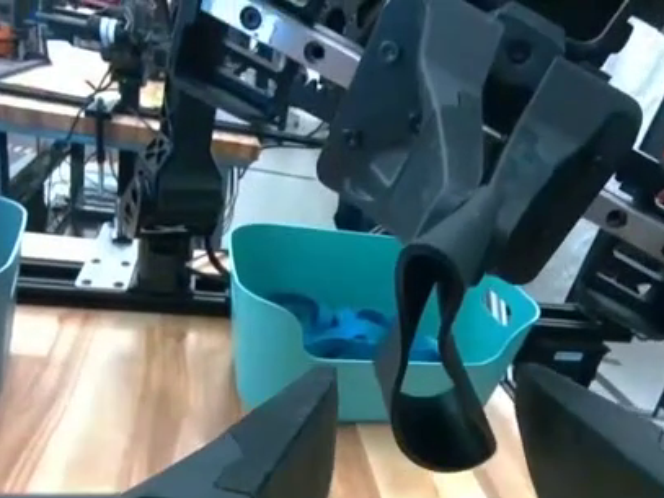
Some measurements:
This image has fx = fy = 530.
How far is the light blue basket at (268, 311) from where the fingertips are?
The straight-line distance between the gripper tips and the light blue basket at (268, 311) is 30 centimetres.
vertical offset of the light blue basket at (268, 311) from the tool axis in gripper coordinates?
The up/down move of the end effector in its own frame that lines it up with the light blue basket at (268, 311) is 9 centimetres down.
